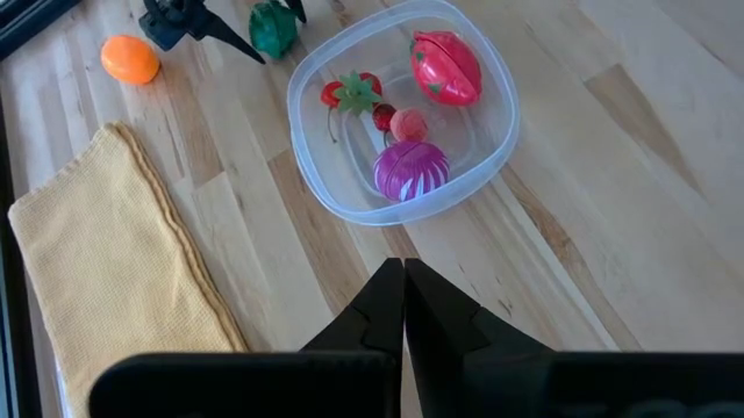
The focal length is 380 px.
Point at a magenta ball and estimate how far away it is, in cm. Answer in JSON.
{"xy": [412, 166], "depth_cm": 26.9}
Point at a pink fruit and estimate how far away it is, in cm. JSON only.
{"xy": [409, 127], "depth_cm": 28.6}
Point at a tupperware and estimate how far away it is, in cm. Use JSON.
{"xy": [473, 131], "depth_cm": 28.7}
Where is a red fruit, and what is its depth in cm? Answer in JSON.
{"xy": [329, 99], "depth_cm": 32.2}
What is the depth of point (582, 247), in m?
0.250
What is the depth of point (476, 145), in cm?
28.4
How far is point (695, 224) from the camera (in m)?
0.236
